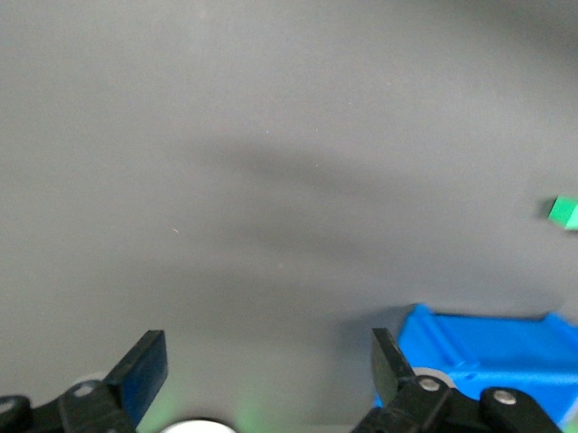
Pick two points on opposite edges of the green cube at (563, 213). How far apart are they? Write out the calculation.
True size ≈ 4.6 cm
Edge pixels: (563, 197), (563, 226)
Size in the image = 226 - 197 = 29 px
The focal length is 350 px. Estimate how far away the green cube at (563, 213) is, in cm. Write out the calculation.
Distance = focal length · true size / size in the image = 350 · 4.6 / 29 = 55.5 cm
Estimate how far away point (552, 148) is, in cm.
50.1
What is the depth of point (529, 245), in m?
0.569
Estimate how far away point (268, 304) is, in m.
0.552
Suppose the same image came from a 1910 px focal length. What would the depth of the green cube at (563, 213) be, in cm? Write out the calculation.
Distance = focal length · true size / size in the image = 1910 · 4.6 / 29 = 303.0 cm
